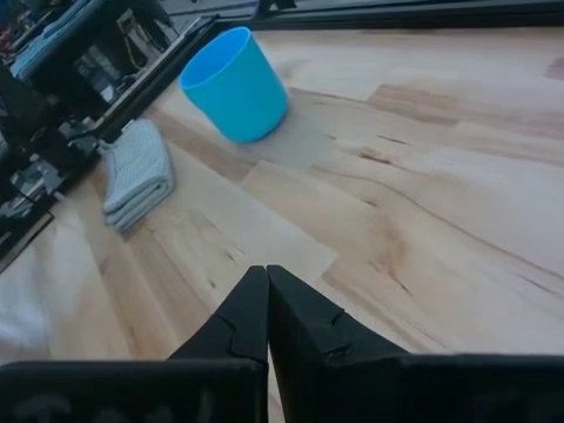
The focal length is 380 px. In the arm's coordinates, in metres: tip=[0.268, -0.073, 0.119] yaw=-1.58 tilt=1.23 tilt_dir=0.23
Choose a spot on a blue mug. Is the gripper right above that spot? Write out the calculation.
Blue mug: pixel (229, 81)
Spot straight below the gripper: (397, 417)
Gap right in the image ≈ -0.046 m
Gap up in the image ≈ 0.274 m
Image right, in the arm's axes = (cos(yaw), sin(yaw)) = (cos(-1.58), sin(-1.58)) = (-0.009, -1.000)
Image up, in the arm's axes = (-sin(yaw), cos(yaw)) = (1.000, -0.009)
Move = gap right × image right + gap up × image up = -0.046 × (-0.009, -1.000) + 0.274 × (1.000, -0.009) = (0.274, 0.044) m
Goal = tip + move = (0.268, -0.073) + (0.274, 0.044) = (0.542, -0.029) m
Distance to move = √(0.274² + 0.044²) = 0.278 m
Lined up (within 0.02 m)? 0.278 ≥ 0.02, so no
